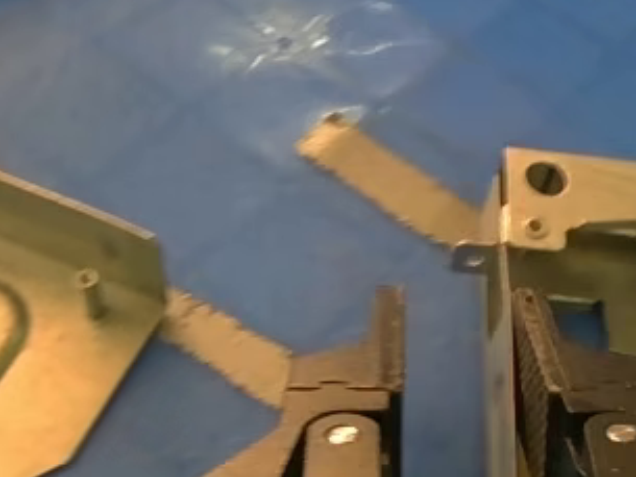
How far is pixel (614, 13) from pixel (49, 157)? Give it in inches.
6.2 inches
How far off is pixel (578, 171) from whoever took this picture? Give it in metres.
0.170 metres
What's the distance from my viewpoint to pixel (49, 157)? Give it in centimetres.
21.3 centimetres
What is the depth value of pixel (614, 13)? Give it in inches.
10.1 inches
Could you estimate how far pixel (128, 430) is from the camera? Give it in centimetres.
17.2 centimetres
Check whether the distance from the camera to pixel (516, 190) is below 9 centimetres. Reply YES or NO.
NO
